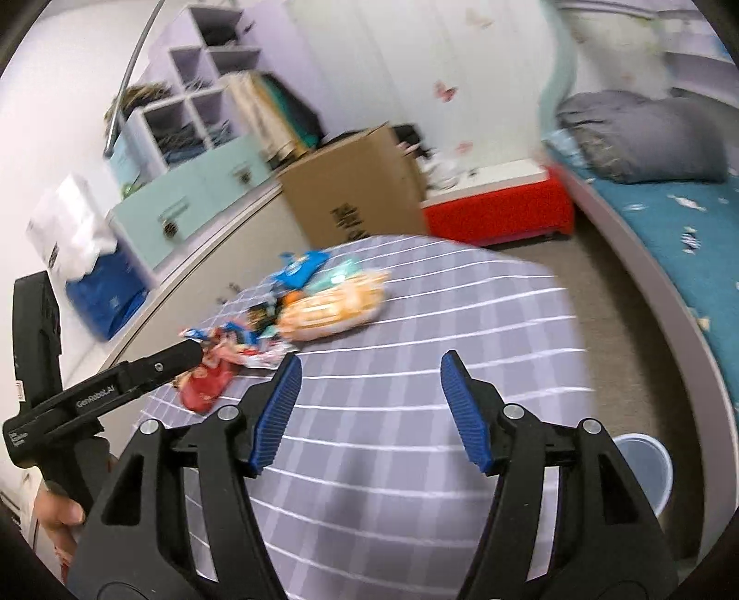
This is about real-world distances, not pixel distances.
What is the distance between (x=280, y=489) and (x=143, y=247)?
0.817m

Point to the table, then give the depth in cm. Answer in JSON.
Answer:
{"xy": [415, 461], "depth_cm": 16.3}

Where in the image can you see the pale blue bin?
(646, 466)

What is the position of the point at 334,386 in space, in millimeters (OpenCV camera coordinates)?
(-34, 93, 247)

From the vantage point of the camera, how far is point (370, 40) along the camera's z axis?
1154 millimetres

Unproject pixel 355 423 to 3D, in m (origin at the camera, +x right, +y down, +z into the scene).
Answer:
(-0.013, 0.110, 0.207)

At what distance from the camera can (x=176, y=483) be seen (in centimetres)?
5.2

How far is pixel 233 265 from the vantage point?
0.864 m

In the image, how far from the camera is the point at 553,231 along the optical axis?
50.25 inches

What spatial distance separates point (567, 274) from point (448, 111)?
106.8 centimetres

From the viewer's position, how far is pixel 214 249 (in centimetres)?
79.7

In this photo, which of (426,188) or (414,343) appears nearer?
(414,343)

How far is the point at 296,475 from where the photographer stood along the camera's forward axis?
0.182 meters

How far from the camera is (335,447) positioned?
0.194m

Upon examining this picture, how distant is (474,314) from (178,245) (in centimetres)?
90.0

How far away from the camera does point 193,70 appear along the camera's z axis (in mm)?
862

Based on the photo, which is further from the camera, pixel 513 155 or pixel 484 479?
pixel 513 155

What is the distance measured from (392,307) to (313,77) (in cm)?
160.9

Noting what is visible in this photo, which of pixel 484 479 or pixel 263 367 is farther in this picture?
pixel 263 367
